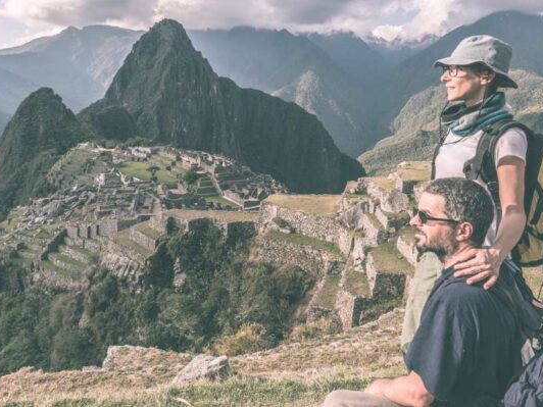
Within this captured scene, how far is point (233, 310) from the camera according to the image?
695 inches

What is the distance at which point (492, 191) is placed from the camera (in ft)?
10.8

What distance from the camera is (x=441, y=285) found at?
264cm

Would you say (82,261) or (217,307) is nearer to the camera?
(217,307)

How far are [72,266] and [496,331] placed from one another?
27894 millimetres

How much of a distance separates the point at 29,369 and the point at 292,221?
12.5 m

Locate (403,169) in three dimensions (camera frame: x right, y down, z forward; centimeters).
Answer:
(607, -155, 2082)

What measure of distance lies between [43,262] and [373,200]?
872 inches

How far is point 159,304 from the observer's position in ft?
63.1

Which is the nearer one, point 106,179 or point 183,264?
point 183,264

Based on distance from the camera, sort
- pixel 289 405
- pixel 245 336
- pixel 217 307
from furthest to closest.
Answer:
pixel 217 307 > pixel 245 336 > pixel 289 405

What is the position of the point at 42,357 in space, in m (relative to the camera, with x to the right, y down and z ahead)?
(-11.18, 7.51, 21.17)

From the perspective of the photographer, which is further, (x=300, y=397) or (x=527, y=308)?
(x=300, y=397)

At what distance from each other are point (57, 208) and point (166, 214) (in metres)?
22.7

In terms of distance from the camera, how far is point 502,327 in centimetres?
250

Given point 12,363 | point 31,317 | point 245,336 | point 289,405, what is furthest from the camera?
point 31,317

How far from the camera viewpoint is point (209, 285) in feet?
64.0

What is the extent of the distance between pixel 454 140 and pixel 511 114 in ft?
1.42

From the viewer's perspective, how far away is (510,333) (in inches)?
100

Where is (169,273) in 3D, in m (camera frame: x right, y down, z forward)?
(-4.75, 3.29, 20.53)

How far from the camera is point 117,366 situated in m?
9.83

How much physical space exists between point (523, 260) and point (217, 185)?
4007cm

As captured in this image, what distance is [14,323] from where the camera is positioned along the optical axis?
25793 millimetres
